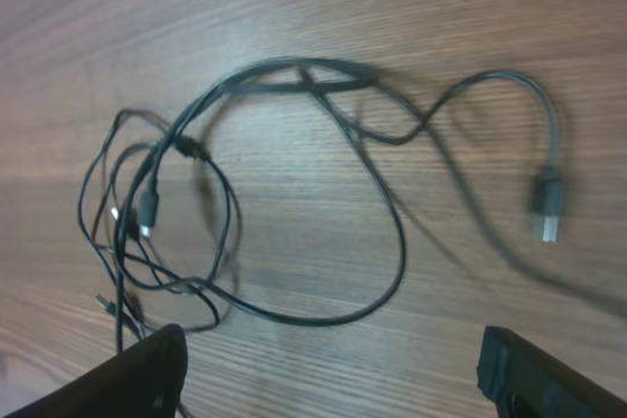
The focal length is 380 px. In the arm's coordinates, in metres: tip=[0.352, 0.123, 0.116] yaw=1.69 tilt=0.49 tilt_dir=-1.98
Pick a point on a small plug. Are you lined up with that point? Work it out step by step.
Small plug: pixel (549, 191)
Going straight down, the gripper lands at: (438, 231)
Offset right in the image ≈ 0.051 m
Offset up in the image ≈ 0.026 m
Image right, in the arm's axes = (cos(yaw), sin(yaw)) = (cos(1.69), sin(1.69)) = (-0.119, 0.993)
Image up, in the arm's axes = (-sin(yaw), cos(yaw)) = (-0.993, -0.119)
Move = offset right · image right + offset up · image up = 0.051 · (-0.119, 0.993) + 0.026 · (-0.993, -0.119) = (-0.032, 0.048) m
Target = tip + move = (0.352, 0.123) + (-0.032, 0.048) = (0.320, 0.171) m
Length of the move = √((-0.032)² + 0.048²) = 0.058 m
Lined up (within 0.02 m)? 0.058 ≥ 0.02, so no
